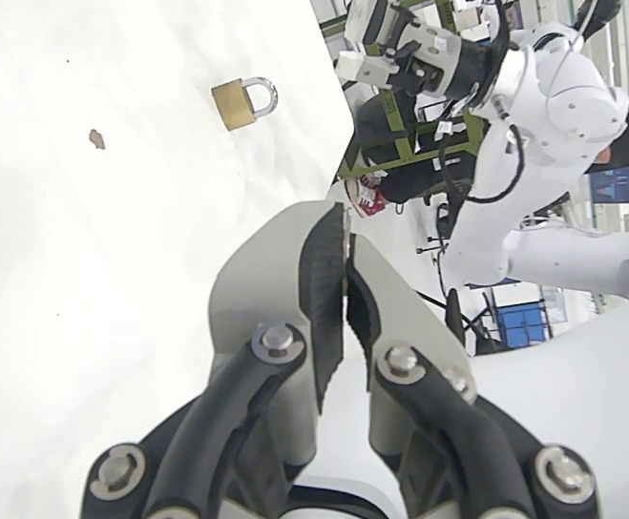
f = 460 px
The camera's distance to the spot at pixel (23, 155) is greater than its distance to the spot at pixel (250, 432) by 185 millimetres.
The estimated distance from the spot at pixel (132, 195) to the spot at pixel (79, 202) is 47 millimetres.
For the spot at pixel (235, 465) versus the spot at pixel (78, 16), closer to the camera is the spot at pixel (235, 465).
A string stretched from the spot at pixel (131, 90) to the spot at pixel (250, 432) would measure 342 millimetres.
